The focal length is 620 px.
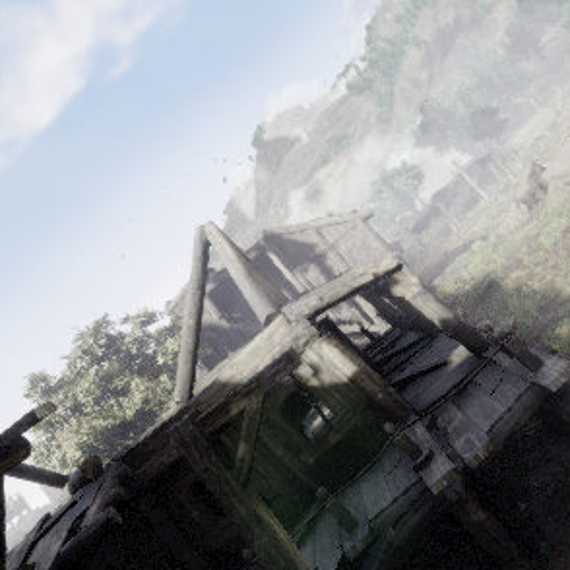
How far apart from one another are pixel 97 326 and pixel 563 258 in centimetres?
2102

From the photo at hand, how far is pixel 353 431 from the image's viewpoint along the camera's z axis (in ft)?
40.6

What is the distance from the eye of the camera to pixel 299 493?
12.3 m

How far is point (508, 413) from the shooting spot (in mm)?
9882

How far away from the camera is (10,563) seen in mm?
11303

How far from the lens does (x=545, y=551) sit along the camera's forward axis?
979 centimetres

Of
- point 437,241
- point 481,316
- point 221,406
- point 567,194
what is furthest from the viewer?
point 437,241

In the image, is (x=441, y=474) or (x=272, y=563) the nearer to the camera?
(x=272, y=563)

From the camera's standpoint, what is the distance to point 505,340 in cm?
999

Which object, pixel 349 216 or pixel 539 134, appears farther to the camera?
pixel 539 134

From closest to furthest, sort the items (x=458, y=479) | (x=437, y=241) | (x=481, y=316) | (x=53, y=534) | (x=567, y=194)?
(x=458, y=479)
(x=53, y=534)
(x=481, y=316)
(x=567, y=194)
(x=437, y=241)

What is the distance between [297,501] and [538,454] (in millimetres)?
4587

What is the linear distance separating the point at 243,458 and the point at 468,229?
50696 millimetres

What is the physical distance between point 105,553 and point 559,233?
1660cm

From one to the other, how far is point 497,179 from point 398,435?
62389 millimetres

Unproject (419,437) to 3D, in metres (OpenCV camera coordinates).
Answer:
(2.23, 2.49, 11.05)

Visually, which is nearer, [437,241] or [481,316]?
[481,316]

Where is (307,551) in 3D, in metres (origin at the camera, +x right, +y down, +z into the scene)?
(0.31, 4.27, 10.74)

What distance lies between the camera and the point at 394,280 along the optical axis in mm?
12569

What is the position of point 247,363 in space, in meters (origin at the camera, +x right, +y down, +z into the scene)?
(-0.79, 1.48, 12.50)

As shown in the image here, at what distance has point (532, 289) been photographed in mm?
19834

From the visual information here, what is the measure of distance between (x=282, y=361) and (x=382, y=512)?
15.8 feet

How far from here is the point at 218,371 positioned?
49.4 ft
